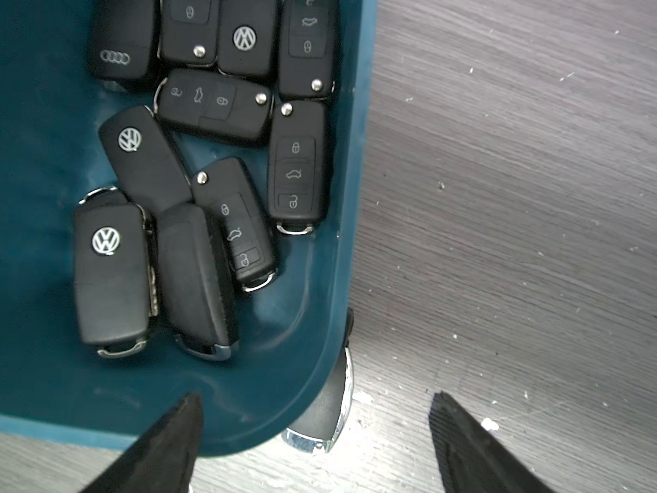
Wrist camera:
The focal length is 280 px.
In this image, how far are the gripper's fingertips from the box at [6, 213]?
Around 156 millimeters.
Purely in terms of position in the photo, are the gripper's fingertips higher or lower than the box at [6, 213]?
Lower.
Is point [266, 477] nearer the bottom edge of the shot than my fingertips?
Yes.
